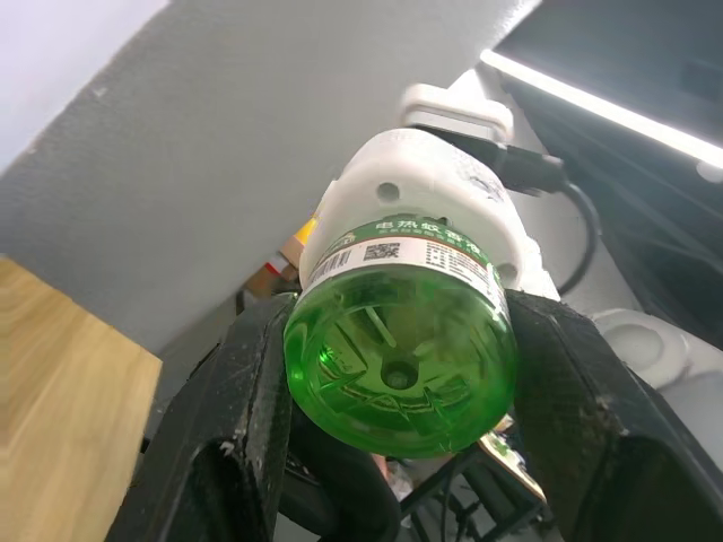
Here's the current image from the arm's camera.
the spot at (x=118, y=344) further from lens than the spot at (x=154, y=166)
No.
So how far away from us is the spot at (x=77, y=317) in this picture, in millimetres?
495
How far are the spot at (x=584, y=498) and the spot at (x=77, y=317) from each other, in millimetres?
554
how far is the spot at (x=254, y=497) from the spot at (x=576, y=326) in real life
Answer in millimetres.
57
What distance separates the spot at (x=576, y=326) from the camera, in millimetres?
75
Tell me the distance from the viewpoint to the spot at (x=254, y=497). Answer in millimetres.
61
